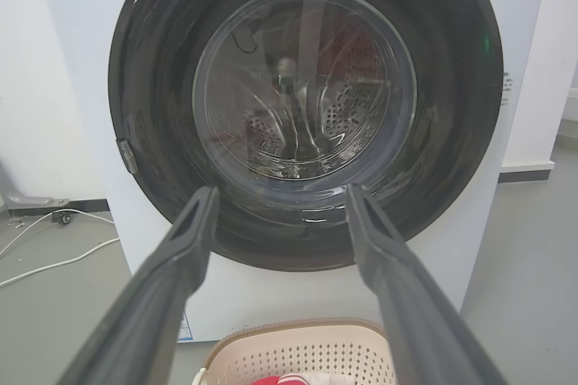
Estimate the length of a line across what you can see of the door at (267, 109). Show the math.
Actual size ≈ 48.5 cm
Edge pixels: (110, 109), (498, 109)
Apparent size = 498 - 110 = 388 px
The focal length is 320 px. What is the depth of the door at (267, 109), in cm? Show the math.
Depth = focal length * actual size / apparent size = 320 * 48.5 / 388 = 40.0 cm
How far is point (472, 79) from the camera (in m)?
0.39
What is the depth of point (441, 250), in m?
0.55
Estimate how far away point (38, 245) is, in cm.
100.3
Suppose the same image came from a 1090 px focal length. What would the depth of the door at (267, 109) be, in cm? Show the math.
Depth = focal length * actual size / apparent size = 1090 * 48.5 / 388 = 136.2 cm
